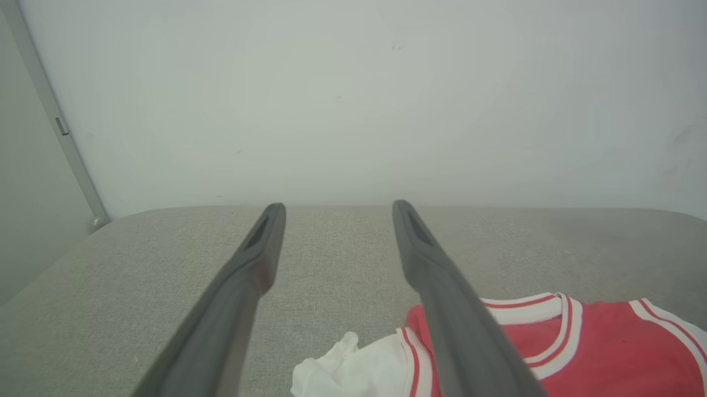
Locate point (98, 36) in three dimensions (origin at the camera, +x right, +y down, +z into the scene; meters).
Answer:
(-0.447, -0.274, 0.454)

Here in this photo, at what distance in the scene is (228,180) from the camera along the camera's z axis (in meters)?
0.594

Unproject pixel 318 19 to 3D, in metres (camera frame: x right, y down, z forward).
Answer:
(-0.056, -0.299, 0.467)

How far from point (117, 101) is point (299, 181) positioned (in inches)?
15.02

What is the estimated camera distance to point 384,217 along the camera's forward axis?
419mm

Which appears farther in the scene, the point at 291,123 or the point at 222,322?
the point at 291,123

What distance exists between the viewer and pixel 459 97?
536 millimetres

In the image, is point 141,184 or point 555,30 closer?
point 555,30

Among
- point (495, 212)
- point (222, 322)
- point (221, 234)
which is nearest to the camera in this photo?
point (222, 322)

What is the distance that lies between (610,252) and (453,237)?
0.213 metres

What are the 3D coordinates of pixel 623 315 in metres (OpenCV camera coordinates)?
(0.255, 0.117, 0.237)

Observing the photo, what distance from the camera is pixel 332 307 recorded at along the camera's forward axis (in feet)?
0.870

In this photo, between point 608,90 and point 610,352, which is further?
point 608,90

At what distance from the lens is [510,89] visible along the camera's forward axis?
1.752ft

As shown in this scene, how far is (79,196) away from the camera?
557 millimetres

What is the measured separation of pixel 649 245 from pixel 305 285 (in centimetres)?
48.9

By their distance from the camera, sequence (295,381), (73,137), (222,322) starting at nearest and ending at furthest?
(222,322) < (295,381) < (73,137)

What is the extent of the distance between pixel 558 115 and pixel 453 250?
1.464ft

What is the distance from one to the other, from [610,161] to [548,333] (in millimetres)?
620

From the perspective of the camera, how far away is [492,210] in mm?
457

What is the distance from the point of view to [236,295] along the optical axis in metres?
0.067

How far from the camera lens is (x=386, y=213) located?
0.432 meters

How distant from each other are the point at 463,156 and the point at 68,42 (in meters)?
0.788
